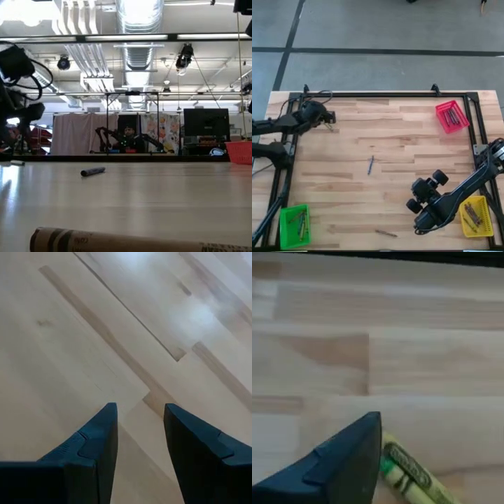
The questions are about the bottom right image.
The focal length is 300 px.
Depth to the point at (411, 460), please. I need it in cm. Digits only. 15.2
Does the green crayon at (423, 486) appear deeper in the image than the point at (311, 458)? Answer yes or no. yes
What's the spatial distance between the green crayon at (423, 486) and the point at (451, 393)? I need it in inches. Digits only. 2.1
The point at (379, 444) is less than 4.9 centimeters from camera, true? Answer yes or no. no
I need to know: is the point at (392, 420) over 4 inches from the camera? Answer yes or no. yes
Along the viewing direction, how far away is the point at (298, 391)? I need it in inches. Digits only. 6.7
